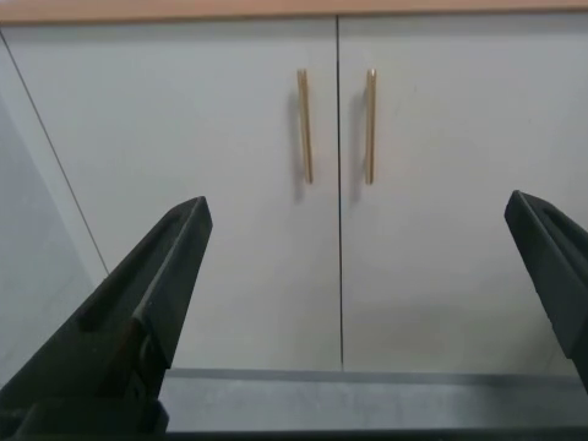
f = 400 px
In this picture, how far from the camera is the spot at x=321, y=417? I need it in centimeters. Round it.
80
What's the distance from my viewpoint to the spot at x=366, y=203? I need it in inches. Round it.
22
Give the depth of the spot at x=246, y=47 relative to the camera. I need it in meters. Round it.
0.46
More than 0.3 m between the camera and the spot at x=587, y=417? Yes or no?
Yes.
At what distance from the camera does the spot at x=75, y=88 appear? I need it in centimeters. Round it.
51
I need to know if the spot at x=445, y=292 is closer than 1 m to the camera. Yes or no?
Yes.
